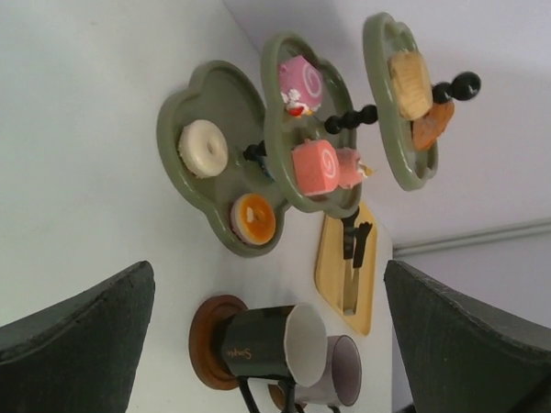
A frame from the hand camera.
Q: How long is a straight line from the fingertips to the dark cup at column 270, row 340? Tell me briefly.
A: It measures 260 mm.
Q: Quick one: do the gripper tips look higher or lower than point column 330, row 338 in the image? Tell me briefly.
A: The gripper tips are higher in the image.
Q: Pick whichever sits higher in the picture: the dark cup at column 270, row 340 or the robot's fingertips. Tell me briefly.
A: The robot's fingertips are higher in the picture.
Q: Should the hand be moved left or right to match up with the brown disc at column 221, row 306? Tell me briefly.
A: Looks like left.
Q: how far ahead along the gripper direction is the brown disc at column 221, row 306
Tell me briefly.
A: 143 mm more.
